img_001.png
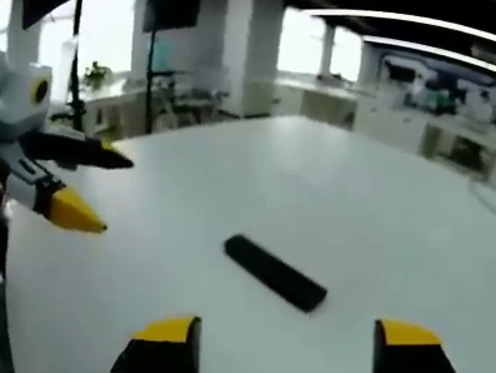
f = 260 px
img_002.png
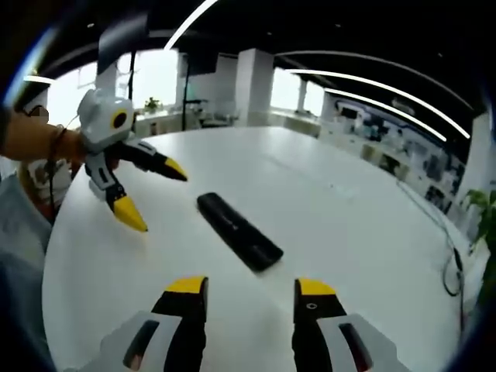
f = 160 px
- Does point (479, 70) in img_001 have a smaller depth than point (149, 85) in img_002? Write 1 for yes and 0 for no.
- 0
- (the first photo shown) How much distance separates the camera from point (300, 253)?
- 14.1 inches
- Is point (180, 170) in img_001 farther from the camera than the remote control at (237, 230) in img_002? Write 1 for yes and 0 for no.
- 1
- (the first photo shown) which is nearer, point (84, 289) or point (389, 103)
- point (84, 289)
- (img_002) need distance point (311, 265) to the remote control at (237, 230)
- 4.1 inches
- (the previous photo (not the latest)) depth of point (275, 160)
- 26.4 inches
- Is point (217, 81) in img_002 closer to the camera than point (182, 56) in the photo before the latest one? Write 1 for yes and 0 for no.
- 1
